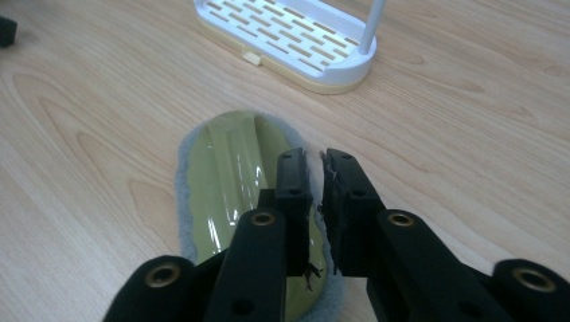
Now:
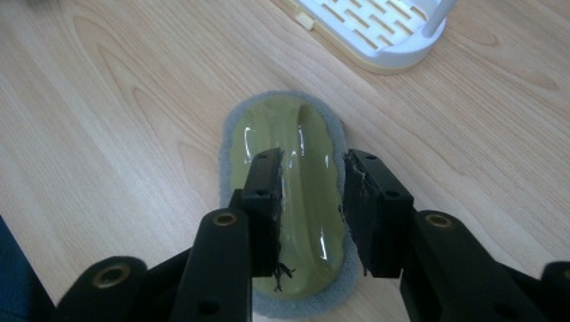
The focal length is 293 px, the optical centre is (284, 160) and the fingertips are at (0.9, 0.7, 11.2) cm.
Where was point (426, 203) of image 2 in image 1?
[398, 202]
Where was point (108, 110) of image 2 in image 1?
[46, 158]
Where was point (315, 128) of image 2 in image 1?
[274, 141]
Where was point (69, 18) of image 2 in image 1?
[8, 76]
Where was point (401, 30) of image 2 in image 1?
[340, 55]
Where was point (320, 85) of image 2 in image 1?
[275, 110]
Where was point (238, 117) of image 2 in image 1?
[193, 139]
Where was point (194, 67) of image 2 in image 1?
[145, 107]
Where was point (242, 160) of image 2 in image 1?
[201, 181]
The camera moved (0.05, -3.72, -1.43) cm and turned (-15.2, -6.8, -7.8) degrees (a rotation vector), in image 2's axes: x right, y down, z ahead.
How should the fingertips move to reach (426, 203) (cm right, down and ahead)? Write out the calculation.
Match in image 1: (398, 202)
Lens distortion: small
Without the rotation = (398, 202) rotated by (15.2, 6.8, 7.8) degrees = (437, 142)
Disparity in y = 142 - 203 = -61 px
Pixels from centre = 142 - 160 = -18 px
Depth = (focal length * move down - pixels from centre * move ahead) / disparity = (293 * (-3.72) - (-18) * (-1.43)) / (-61) = (-1089.96 - 25.74) / (-61) = -1115.7 / (-61) = 18.3 cm
Right of the camera = (x - centre x) * depth / focal length = (426 - 284) * 18.3 / 293 = 8.9 cm
Down from the camera = (y - centre y) * depth / focal length = (203 - 160) * 18.3 / 293 = 2.7 cm
From the fingertips = (right, down, depth) - fingertips = (8.9, 2.7, 18.3) - (0.9, 0.7, 11.2) = (8.0, 2.0, 7.1) cm
Would the fingertips close on that exact spot? no
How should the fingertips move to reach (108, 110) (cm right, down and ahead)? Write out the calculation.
Match in image 1: (46, 158)
Lens distortion: small
Without the rotation = (46, 158) rotated by (15.2, 6.8, 7.8) degrees = (96, 52)
Disparity in y = 52 - 110 = -58 px
Pixels from centre = 52 - 160 = -108 px
Depth = (focal length * move down - pixels from centre * move ahead) / disparity = (293 * (-3.72) - (-108) * (-1.43)) / (-58) = (-1089.96 - 154.44) / (-58) = -1244.4 / (-58) = 21.5 cm
Right of the camera ~ -13.1 cm
Down from the camera ~ -3.7 cm
From the fingertips = (right, down, depth) - fingertips = (-13.1, -3.7, 21.5) - (0.9, 0.7, 11.2) = (-14.0, -4.4, 10.3) cm
Would the fingertips close on that exact spot? no
